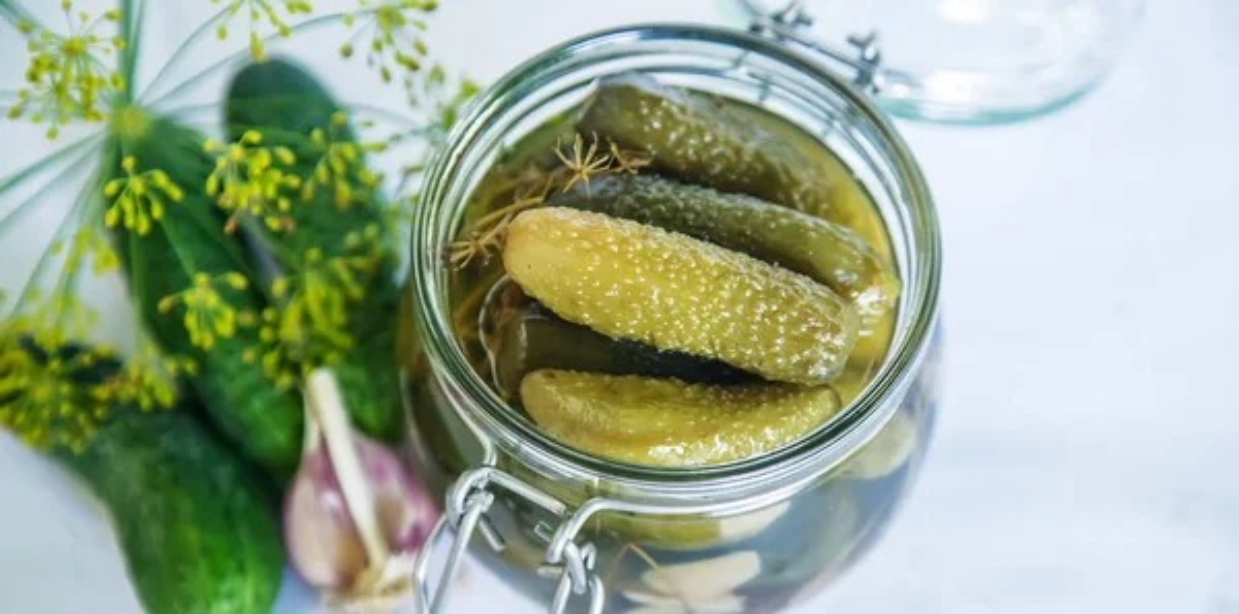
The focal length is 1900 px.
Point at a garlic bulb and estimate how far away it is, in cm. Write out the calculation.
Position in the image: (352, 507)
Edges: (316, 373), (372, 604)
Span in pixels = √((372 − 316)² + (604 − 373)²) = 238 px
True span ≈ 5.8 cm
Depth = focal length × true span ÷ span in pixels = 1900 × 5.8 ÷ 238 = 46.3 cm
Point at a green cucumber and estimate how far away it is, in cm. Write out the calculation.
Position in the image: (325, 230)
Edges: (271, 60), (399, 437)
Span in pixels = √((399 − 271)² + (437 − 60)²) = 398 px
True span ≈ 9.9 cm
Depth = focal length × true span ÷ span in pixels = 1900 × 9.9 ÷ 398 = 47.3 cm
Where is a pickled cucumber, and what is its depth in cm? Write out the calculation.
Position in the image: (678, 294)
Edges: (504, 244), (851, 348)
Span in pixels = √((851 − 504)² + (348 − 244)²) = 362 px
True span ≈ 6.9 cm
Depth = focal length × true span ÷ span in pixels = 1900 × 6.9 ÷ 362 = 36.2 cm
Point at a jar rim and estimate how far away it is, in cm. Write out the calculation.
Position in the image: (678, 478)
Edges: (414, 242), (930, 329)
Span in pixels = √((930 − 414)² + (329 − 242)²) = 523 px
True span ≈ 10.1 cm
Depth = focal length × true span ÷ span in pixels = 1900 × 10.1 ÷ 523 = 36.7 cm
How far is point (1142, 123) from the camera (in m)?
0.539
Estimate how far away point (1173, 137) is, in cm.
53.8
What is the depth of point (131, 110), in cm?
47.1
